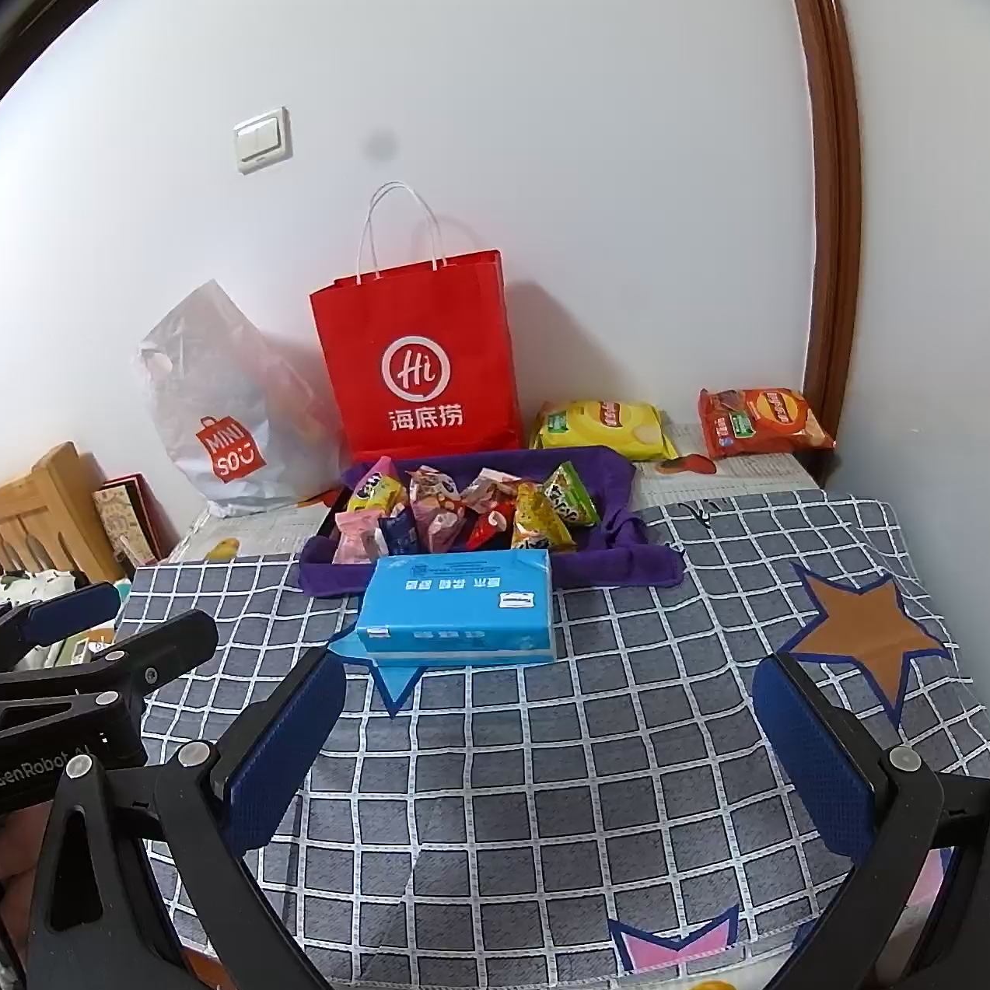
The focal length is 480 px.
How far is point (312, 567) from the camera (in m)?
0.436
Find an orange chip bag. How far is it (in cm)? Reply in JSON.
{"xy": [763, 421], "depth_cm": 62.0}
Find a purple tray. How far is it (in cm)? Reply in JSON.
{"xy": [619, 484], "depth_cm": 53.5}
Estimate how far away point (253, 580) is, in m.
0.471
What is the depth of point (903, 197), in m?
0.376
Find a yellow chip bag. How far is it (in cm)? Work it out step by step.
Location: (603, 425)
Edge pixels: (539, 417), (668, 436)
Span in pixels = √((668 - 539)² + (436 - 417)²) = 130 px
Physical span ≈ 17.3 cm
Distance from the camera = focal length × physical span / span in pixels = 480 × 17.3 / 130 = 63.9 cm
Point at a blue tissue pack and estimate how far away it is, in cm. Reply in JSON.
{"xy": [460, 608], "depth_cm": 36.0}
